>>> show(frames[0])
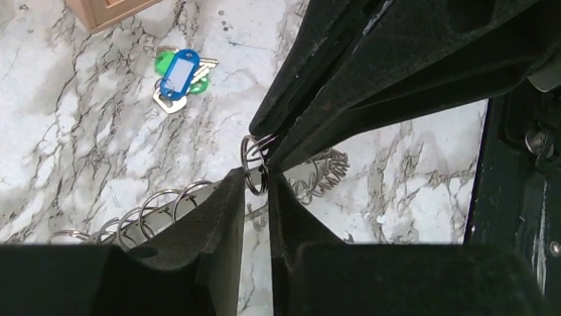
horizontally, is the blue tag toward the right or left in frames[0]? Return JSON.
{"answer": "left"}
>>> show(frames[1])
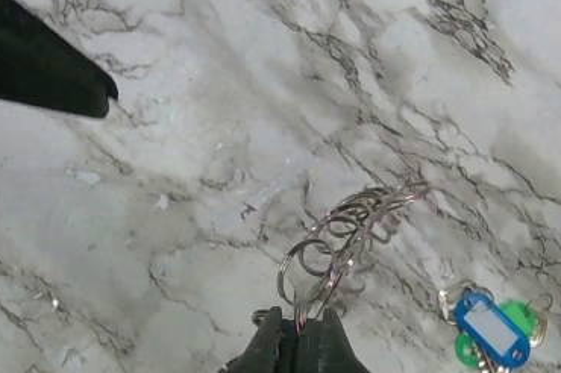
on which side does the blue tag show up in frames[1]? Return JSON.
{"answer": "right"}
